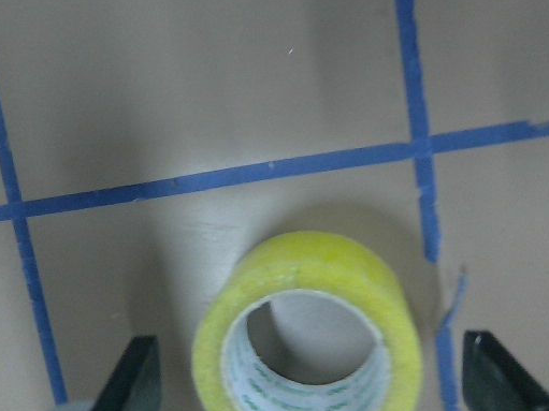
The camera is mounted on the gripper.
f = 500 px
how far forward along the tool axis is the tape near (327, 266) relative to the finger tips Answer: Approximately 76 millimeters.
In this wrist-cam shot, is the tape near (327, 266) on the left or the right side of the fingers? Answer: Pretty sure it's right.
